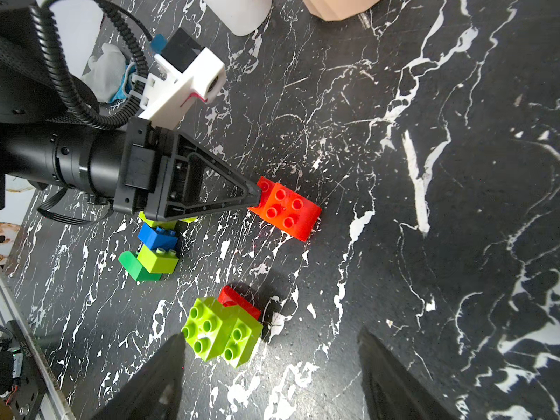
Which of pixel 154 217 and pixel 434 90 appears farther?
pixel 434 90

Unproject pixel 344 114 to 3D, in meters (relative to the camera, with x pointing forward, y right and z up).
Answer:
(0.230, 0.061, 0.085)

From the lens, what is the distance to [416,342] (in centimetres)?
16.7

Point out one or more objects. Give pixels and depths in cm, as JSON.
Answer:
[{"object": "red brick", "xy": [239, 301], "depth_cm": 22.2}]

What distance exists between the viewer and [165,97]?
0.189 metres

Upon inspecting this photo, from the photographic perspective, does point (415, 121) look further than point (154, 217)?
Yes

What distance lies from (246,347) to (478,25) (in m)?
0.302

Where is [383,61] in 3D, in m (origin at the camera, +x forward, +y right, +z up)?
(0.224, 0.096, 0.129)

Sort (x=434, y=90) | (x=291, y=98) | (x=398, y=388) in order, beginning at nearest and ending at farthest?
(x=398, y=388) < (x=434, y=90) < (x=291, y=98)

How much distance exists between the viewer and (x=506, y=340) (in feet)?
0.486

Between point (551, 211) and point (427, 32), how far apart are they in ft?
0.535

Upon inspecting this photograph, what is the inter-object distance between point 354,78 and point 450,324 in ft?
0.685

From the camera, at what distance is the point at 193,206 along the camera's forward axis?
7.15 inches

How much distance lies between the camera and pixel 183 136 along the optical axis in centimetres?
17.7

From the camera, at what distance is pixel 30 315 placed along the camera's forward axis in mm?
429

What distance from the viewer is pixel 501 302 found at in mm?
153

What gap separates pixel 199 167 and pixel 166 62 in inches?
3.33

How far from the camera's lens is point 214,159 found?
0.605 feet
